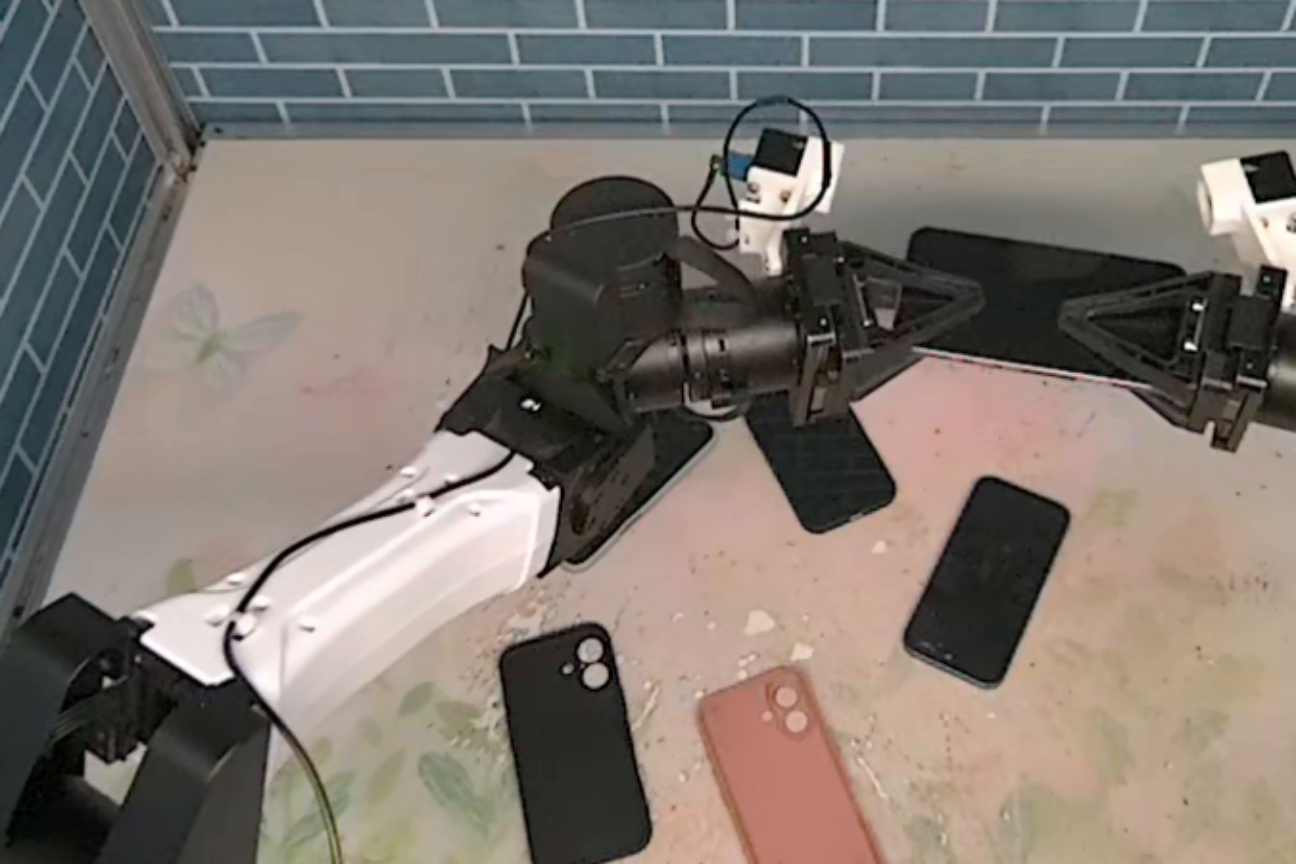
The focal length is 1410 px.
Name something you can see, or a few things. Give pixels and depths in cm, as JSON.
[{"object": "black phone", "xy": [972, 615], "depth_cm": 94.6}, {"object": "pink phone case", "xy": [801, 820], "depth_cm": 86.3}]
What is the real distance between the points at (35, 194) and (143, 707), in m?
0.70
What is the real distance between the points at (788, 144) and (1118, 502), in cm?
41.9
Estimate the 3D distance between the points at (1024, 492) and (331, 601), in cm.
60.1
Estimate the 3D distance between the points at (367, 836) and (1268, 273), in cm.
62.3
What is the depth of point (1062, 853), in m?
0.86
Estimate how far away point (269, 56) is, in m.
1.21
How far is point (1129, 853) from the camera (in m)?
0.85
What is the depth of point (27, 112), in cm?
105.5
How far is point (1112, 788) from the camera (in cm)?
88.0
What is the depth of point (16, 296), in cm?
102.6
